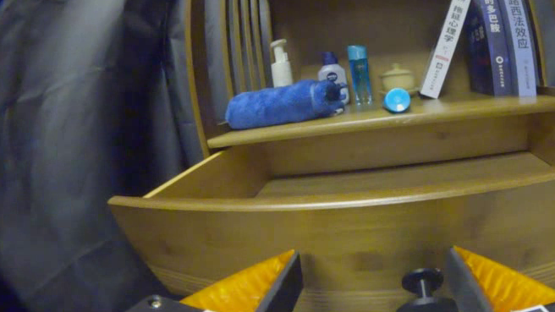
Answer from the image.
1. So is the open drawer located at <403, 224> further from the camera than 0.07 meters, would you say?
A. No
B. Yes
B.
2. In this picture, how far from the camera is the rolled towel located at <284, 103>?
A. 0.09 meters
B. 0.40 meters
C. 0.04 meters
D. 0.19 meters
B.
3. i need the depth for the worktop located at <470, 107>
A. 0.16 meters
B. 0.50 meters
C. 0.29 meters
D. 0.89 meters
C.
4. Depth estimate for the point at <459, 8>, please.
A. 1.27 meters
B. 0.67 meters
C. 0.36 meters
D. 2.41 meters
C.
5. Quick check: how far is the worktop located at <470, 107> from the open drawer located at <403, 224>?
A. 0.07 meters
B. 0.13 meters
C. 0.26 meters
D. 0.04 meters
C.
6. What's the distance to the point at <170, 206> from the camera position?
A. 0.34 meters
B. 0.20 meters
B.
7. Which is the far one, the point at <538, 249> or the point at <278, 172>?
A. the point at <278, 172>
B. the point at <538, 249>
A.
